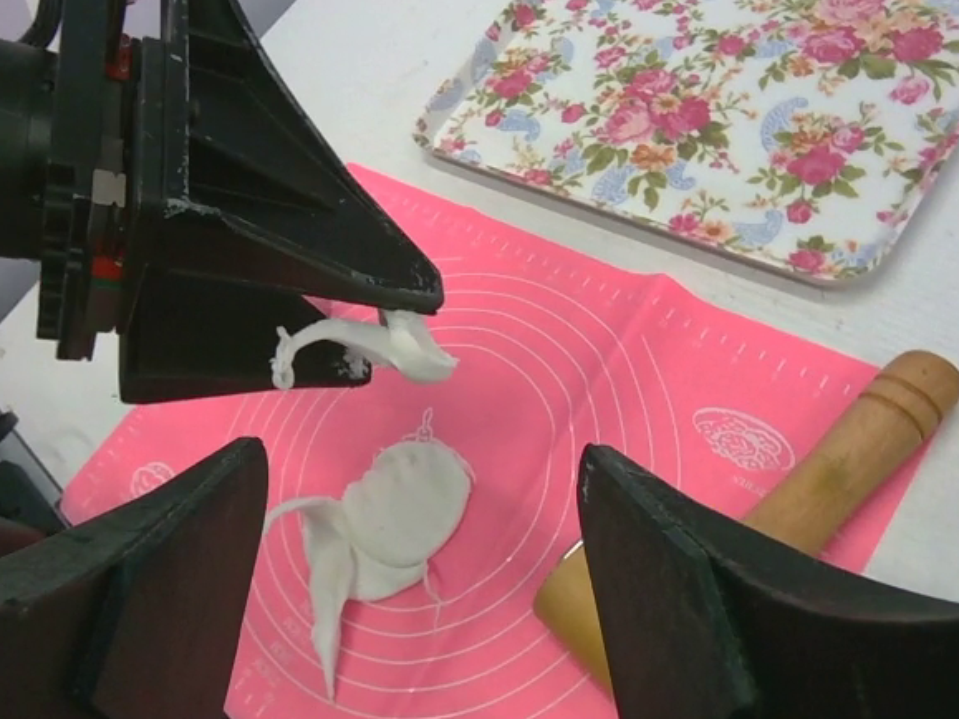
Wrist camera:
| the thin white dumpling wrapper at x=403, y=504 z distance from camera | 36.5 cm |
| the wooden rolling pin at x=906, y=403 z distance from camera | 27.7 cm |
| the wooden rolling pin at x=906, y=403 lateral displacement | right: 18.7 cm |
